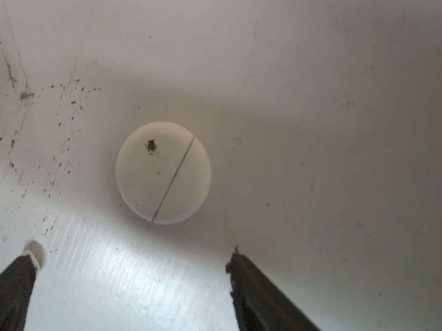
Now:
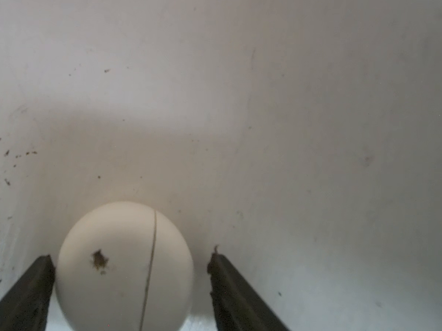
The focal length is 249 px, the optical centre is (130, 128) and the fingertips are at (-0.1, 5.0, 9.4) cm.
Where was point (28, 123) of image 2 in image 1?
[97, 70]
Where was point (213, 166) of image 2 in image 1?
[219, 106]
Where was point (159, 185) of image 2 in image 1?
[179, 116]
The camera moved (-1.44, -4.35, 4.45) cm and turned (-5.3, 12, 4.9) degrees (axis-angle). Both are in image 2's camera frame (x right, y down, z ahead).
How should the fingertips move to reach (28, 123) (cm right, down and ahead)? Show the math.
In image 1: (97, 70)
Lens distortion: small
With the camera's turn undone = (97, 70) rotated by (5.3, -12, -4.9) degrees = (33, 47)
Disparity in y = 47 - 123 = -76 px
Pixels from centre = 47 - 128 = -81 px
Depth = (focal length · move down - pixels from centre · move ahead) / disparity = (249 · (-4.35) - (-81) · 4.45) / (-76) = (-1083.15 - (-360.45)) / (-76) = -722.7 / (-76) = 9.5 cm
Right of the camera = (x - centre x) · depth / focal length = (28 - 130) · 9.5 / 249 = -3.9 cm
Down from the camera = (y - centre y) · depth / focal length = (123 - 128) · 9.5 / 249 = -0.2 cm
Offset = (right, down, depth) - fingertips = (-3.9, -0.2, 9.5) - (-0.1, 5.0, 9.4) = (-3.8, -5.2, 0.1) cm
Between the fingers? no
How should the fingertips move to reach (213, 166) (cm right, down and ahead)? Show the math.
In image 1: (219, 106)
Lens distortion: small
With the camera's turn undone = (219, 106) rotated by (5.3, -12, -4.9) degrees = (161, 79)
Disparity in y = 79 - 166 = -87 px
Pixels from centre = 79 - 128 = -49 px
Depth = (focal length · move down - pixels from centre · move ahead) / disparity = (249 · (-4.35) - (-49) · 4.45) / (-87) = (-1083.15 - (-218.05)) / (-87) = -865.1 / (-87) = 9.9 cm
Right of the camera = (x - centre x) · depth / focal length = (213 - 130) · 9.9 / 249 = 3.3 cm
Down from the camera = (y - centre y) · depth / focal length = (166 - 128) · 9.9 / 249 = 1.5 cm
Offset = (right, down, depth) - fingertips = (3.3, 1.5, 9.9) - (-0.1, 5.0, 9.4) = (3.4, -3.5, 0.5) cm
Between the fingers? no
